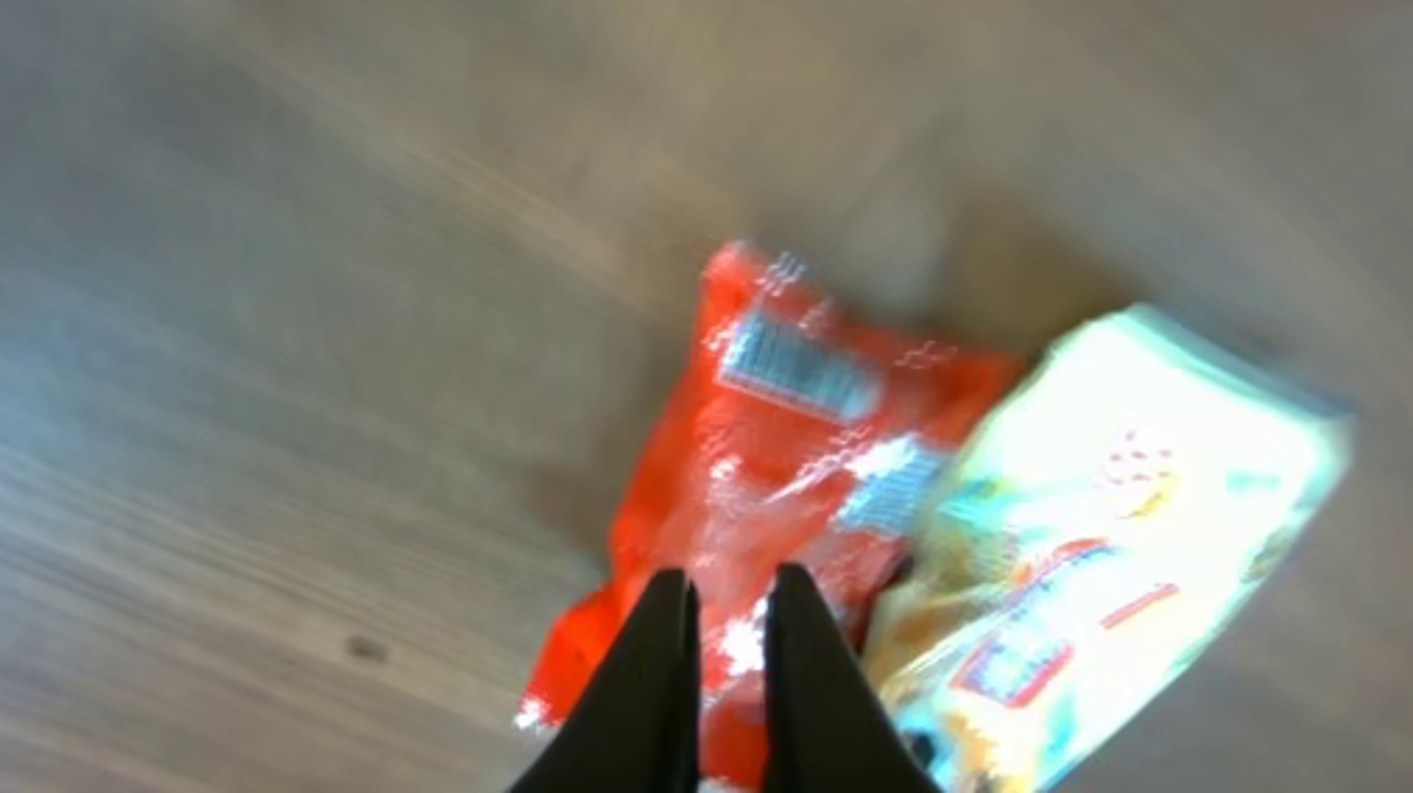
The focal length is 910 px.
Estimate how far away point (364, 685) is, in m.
0.289
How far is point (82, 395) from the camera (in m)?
0.239
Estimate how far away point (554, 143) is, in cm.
24.4
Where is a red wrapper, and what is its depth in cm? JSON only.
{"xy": [825, 411], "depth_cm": 25.1}
